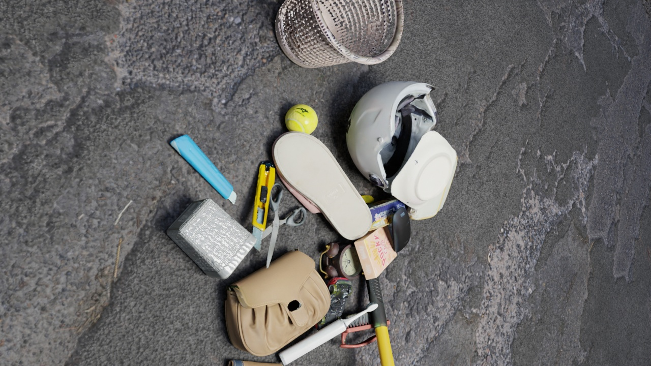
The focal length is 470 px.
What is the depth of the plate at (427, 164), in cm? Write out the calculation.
Opposite edges: (448, 142), (407, 205)
Real span across the view ~ 16.2 cm
Span in the image = sqrt((448 - 407)**2 + (205 - 142)**2) = 75 px
Distance from the camera = focal length * real span / span in the image = 470 * 16.2 / 75 = 101.5 cm
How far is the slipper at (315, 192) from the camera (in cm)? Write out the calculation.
Opposite edges: (283, 133), (358, 239)
Real span across the view ~ 26.6 cm
Span in the image = sqrt((358 - 283)**2 + (239 - 133)**2) = 130 px
Distance from the camera = focal length * real span / span in the image = 470 * 26.6 / 130 = 96.2 cm
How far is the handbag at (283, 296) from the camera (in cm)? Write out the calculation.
Opposite edges: (228, 335), (323, 279)
Real span across the view ~ 20.4 cm
Span in the image = sqrt((323 - 228)**2 + (335 - 279)**2) = 110 px
Distance from the camera = focal length * real span / span in the image = 470 * 20.4 / 110 = 87.2 cm
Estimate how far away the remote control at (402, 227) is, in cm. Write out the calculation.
Opposite edges: (399, 208), (402, 249)
Real span across the view ~ 9.2 cm
Span in the image = sqrt((402 - 399)**2 + (249 - 208)**2) = 41 px
Distance from the camera = focal length * real span / span in the image = 470 * 9.2 / 41 = 105.5 cm
